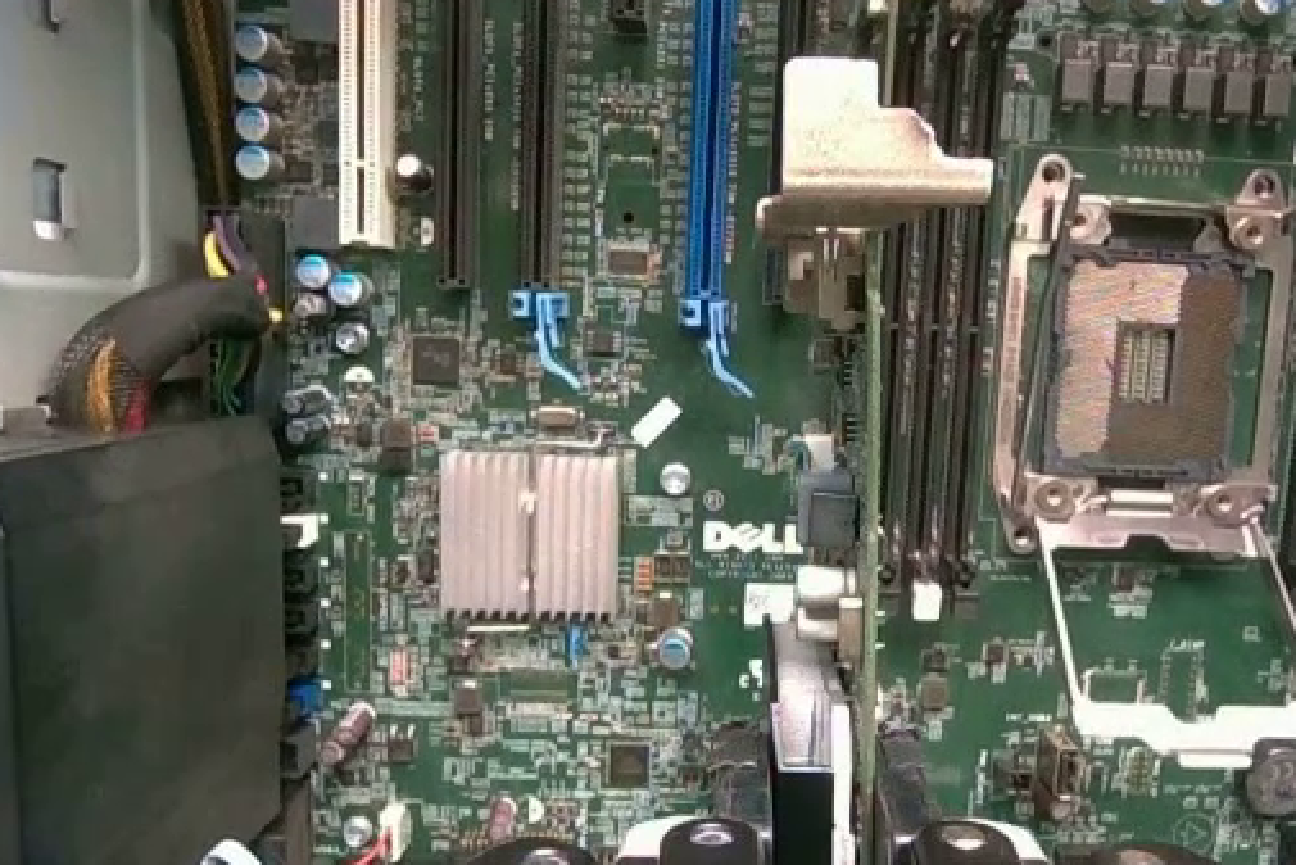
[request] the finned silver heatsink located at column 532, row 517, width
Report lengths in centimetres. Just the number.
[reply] 4.4
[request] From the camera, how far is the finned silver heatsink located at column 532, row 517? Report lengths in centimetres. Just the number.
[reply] 25.7
